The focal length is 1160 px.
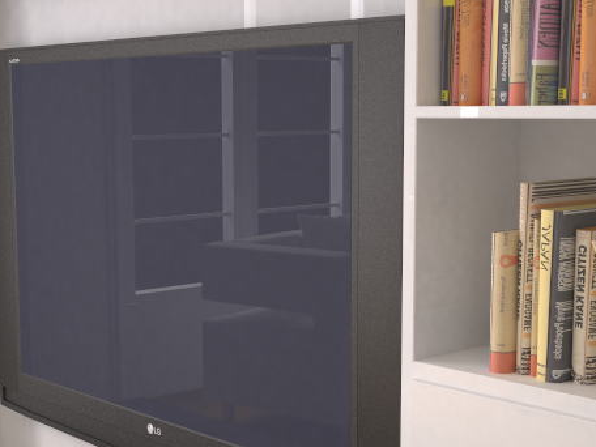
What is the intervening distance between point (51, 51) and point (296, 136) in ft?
3.25

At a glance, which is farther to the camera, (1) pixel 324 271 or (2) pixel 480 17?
(1) pixel 324 271

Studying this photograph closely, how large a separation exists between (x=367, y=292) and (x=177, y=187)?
2.14 ft

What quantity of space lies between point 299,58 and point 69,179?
0.95m

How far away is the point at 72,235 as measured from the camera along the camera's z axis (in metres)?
3.11

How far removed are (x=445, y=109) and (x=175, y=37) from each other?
1028 mm

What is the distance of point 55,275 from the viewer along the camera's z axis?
10.5 feet

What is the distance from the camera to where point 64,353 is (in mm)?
3188

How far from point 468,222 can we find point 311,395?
2.03 feet

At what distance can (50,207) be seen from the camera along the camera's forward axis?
10.5 ft

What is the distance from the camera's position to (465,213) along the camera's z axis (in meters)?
2.03

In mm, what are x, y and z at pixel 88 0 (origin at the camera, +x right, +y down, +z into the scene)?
(-564, -598, 3114)

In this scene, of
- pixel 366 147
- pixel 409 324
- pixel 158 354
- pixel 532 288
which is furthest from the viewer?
pixel 158 354

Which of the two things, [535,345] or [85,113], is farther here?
[85,113]

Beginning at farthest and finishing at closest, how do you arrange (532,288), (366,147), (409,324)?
(366,147), (409,324), (532,288)

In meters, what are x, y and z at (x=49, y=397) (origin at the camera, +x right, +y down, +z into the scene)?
(-0.71, 0.50, 3.27)

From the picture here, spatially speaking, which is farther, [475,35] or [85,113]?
[85,113]

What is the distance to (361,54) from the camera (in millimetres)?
2278

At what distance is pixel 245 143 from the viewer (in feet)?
8.38

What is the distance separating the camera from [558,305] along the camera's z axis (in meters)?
1.80

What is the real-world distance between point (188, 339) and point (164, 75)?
0.63 meters

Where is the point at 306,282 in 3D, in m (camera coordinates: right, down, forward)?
(0.02, 0.13, 2.44)

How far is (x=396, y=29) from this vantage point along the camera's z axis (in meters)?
2.21
